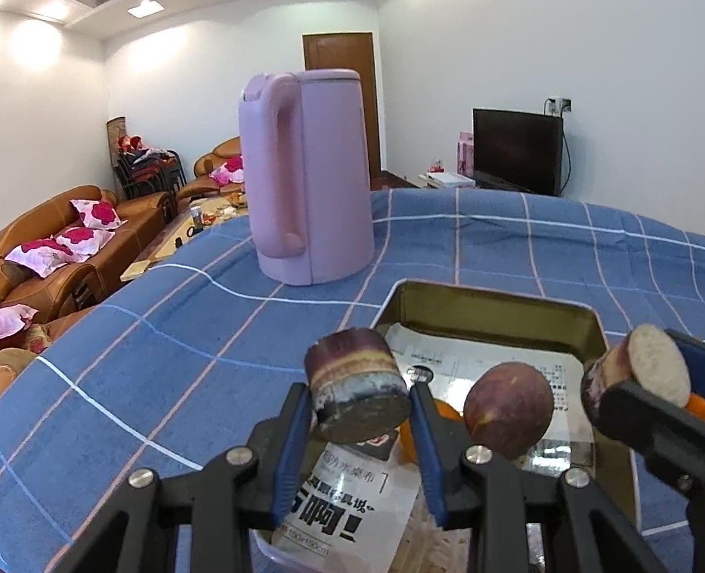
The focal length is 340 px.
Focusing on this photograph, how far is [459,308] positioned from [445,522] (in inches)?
7.50

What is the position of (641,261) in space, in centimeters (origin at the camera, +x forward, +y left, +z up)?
(30.6, -36.4, 3.9)

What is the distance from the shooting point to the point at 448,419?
0.295 feet

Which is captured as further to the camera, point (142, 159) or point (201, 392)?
point (142, 159)

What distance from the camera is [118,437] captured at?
0.544 feet

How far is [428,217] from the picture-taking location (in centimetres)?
41.0

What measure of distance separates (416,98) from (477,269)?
3281 mm

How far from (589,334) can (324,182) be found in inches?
10.14

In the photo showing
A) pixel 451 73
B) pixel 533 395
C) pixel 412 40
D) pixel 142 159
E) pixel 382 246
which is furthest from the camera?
pixel 142 159

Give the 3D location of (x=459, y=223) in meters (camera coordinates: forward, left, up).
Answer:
(0.393, -0.131, 0.079)

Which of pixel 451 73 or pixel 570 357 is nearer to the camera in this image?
pixel 570 357

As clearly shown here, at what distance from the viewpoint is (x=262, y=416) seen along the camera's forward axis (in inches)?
7.71

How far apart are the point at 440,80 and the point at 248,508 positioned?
308.4cm

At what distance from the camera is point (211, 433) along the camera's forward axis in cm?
18.4

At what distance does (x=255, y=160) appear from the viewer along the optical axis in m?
0.234

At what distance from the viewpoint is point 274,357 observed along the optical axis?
0.809 feet

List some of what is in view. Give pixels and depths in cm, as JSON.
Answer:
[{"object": "round purple fruit", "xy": [508, 408], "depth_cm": 13.5}, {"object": "tray", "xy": [500, 310], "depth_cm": 22.4}]

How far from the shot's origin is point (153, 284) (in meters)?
0.310
